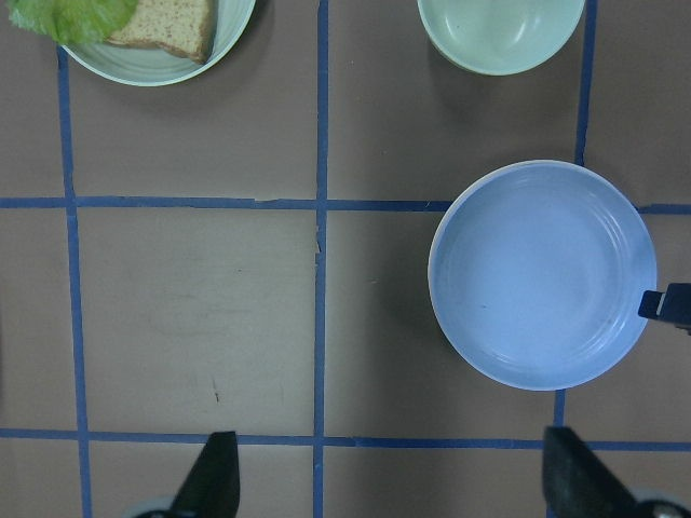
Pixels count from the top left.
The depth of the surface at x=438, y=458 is 0.51 m.
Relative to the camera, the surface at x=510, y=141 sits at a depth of 0.47 m.
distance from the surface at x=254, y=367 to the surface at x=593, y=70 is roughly 0.43 m
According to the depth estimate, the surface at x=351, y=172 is 0.48 m from the camera.
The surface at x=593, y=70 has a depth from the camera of 0.46 m.
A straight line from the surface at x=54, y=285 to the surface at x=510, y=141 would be 0.46 m long.
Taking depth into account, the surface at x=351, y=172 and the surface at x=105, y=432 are 0.37 m apart.
